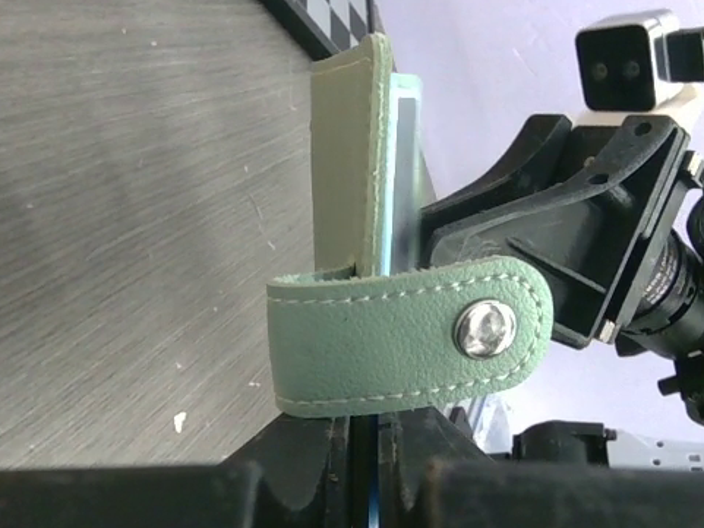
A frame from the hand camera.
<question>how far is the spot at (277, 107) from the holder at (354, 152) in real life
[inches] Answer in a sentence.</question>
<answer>The distance from the holder at (354, 152) to the spot at (277, 107) is 14.6 inches.</answer>
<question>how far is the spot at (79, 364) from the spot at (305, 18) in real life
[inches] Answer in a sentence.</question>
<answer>The distance from the spot at (305, 18) to the spot at (79, 364) is 13.0 inches.</answer>
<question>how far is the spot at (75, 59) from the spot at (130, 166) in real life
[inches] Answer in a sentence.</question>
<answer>The distance from the spot at (130, 166) to the spot at (75, 59) is 2.1 inches.</answer>
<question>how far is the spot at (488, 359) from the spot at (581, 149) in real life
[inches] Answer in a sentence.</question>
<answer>The distance from the spot at (581, 149) to the spot at (488, 359) is 8.7 inches.</answer>
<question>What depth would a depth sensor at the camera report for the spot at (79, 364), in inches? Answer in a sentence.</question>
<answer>The camera is separated from the spot at (79, 364) by 10.5 inches.</answer>
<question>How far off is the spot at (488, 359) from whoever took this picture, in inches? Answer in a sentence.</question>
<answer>From the lens, the spot at (488, 359) is about 3.5 inches away.</answer>
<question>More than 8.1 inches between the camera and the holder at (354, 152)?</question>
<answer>No.</answer>
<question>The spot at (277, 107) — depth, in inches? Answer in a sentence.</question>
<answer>From the lens, the spot at (277, 107) is about 18.3 inches away.</answer>
